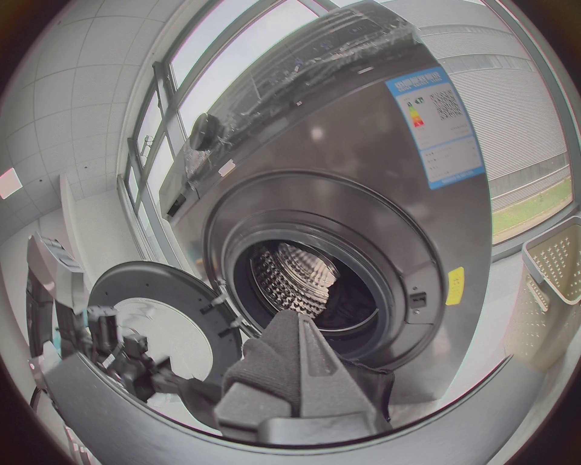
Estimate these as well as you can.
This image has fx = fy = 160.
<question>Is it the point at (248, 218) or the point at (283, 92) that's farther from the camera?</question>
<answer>point at (248, 218)</answer>
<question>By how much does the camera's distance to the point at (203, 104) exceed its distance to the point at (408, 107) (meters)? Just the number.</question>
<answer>0.835</answer>
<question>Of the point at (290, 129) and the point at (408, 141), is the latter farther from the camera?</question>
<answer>no</answer>
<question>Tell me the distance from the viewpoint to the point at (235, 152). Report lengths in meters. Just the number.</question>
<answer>0.184</answer>
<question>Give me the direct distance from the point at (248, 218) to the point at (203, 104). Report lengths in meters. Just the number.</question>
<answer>1.375</answer>
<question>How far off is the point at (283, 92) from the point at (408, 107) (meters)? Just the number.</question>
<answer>0.122</answer>
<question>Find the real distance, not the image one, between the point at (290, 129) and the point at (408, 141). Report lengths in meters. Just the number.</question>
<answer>0.117</answer>
